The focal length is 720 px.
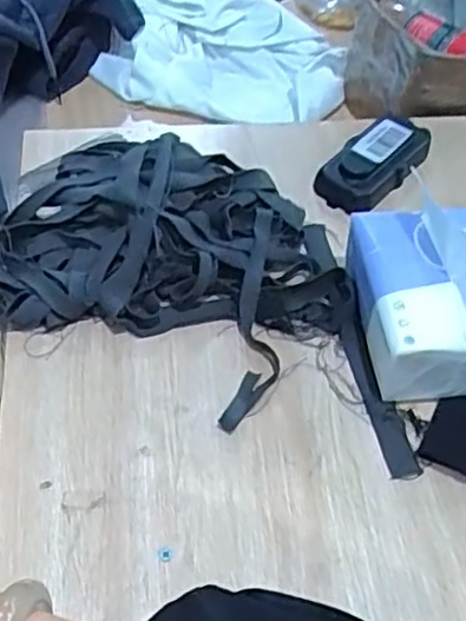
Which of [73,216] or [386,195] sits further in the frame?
[386,195]

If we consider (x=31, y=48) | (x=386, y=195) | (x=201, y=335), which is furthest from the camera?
(x=31, y=48)

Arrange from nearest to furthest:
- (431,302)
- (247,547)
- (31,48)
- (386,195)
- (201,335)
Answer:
(247,547), (431,302), (201,335), (386,195), (31,48)

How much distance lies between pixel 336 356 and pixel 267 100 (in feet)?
1.110

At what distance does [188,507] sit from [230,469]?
0.115 ft

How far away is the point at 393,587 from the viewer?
0.395 m

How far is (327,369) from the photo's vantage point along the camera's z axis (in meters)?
0.478

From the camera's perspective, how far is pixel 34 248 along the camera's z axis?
1.643 feet

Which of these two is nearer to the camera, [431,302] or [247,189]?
[431,302]

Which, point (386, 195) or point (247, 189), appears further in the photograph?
point (386, 195)

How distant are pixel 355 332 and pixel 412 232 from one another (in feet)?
0.241

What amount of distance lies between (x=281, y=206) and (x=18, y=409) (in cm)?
23.2

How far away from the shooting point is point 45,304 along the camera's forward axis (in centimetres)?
48.1

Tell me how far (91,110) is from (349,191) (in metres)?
0.281

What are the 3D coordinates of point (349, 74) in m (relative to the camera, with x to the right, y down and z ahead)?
(0.109, -0.221, 0.713)

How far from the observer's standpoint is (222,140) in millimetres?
601

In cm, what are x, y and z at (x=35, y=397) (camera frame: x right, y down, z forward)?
(-12.6, 5.6, 45.2)

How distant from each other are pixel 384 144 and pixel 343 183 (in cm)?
4.9

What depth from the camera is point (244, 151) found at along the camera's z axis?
0.590 m

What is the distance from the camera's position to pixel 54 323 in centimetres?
48.1

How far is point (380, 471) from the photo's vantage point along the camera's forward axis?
43.8 cm

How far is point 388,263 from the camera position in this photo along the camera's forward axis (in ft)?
1.539

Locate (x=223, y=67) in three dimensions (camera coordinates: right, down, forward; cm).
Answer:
(-1.1, -24.2, 75.0)
